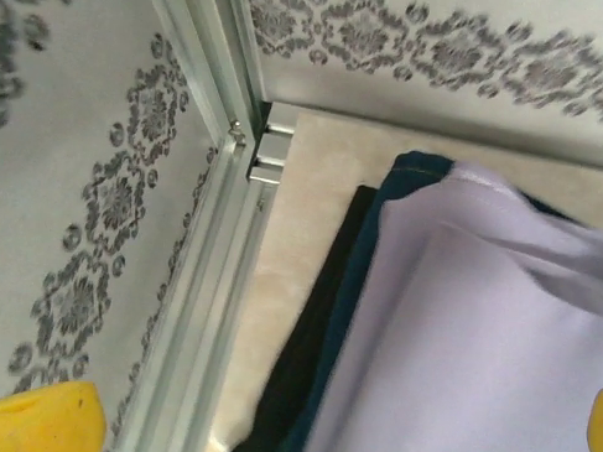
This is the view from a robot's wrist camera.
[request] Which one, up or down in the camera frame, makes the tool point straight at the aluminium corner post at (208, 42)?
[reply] up
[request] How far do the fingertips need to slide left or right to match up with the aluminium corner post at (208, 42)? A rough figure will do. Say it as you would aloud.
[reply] left by eighty-six millimetres
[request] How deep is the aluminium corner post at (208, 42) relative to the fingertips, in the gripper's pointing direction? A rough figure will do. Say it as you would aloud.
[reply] two hundred fifty-five millimetres
